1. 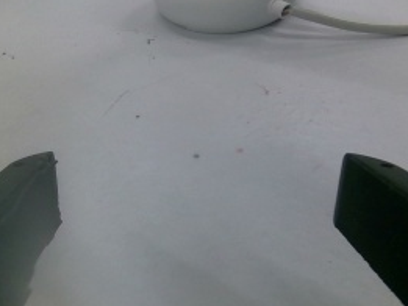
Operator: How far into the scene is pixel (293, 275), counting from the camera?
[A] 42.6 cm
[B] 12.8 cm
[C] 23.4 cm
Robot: B
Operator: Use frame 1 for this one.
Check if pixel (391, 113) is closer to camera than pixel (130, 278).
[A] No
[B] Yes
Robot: A
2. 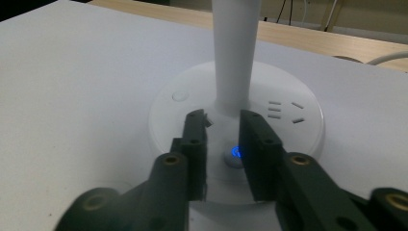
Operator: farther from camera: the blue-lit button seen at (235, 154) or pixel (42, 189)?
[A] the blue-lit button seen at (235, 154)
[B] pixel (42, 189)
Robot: B
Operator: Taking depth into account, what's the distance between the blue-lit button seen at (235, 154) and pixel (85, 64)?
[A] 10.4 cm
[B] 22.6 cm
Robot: B
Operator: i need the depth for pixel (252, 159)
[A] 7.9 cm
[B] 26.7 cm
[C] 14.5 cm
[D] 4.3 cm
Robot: A
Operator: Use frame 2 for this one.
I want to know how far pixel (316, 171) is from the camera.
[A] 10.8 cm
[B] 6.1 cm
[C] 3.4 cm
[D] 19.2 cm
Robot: B
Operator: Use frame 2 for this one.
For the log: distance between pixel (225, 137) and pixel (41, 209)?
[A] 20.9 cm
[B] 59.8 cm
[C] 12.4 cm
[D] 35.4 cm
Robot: C
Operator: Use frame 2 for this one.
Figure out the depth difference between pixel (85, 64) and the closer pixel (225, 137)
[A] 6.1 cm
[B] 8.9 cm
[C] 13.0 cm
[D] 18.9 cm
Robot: C
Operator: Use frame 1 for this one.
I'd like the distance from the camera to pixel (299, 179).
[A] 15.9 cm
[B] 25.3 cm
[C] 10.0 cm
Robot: A
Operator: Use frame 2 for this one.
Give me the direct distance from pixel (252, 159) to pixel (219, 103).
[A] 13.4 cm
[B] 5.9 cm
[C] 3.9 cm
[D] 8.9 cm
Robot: B
